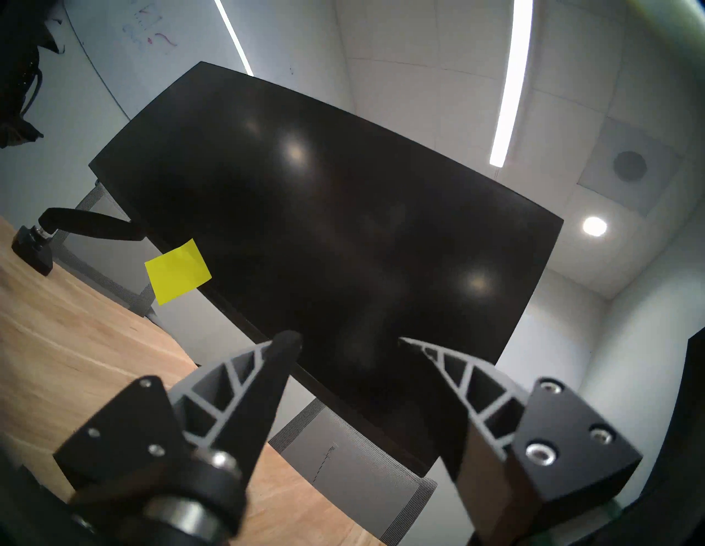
**depth from camera for the sticky note
(in cm)**
34.4cm.

**I'm curious how wide the sticky note is. (in cm)**
7.6cm.

